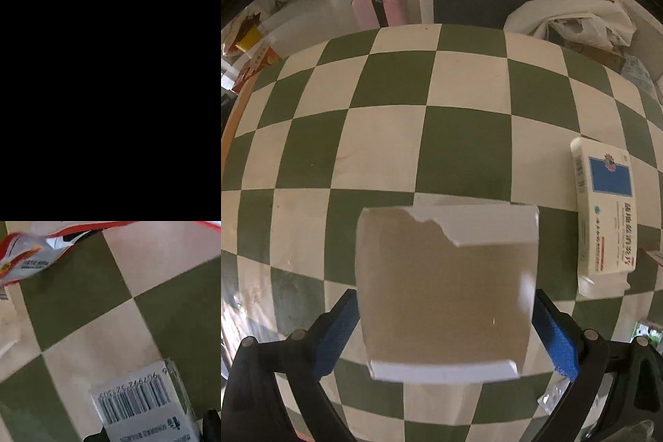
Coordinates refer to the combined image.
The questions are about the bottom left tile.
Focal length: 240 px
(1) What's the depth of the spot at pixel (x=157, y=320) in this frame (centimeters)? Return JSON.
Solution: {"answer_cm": 12.8}
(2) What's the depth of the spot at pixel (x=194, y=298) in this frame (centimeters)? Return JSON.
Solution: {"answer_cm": 12.1}
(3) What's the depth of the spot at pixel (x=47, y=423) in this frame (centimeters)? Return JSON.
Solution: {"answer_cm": 15.6}
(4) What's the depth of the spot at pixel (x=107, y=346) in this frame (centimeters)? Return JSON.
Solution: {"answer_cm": 13.9}
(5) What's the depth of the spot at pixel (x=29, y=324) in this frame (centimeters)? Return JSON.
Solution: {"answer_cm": 16.3}
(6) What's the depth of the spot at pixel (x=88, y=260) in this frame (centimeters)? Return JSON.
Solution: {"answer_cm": 14.6}
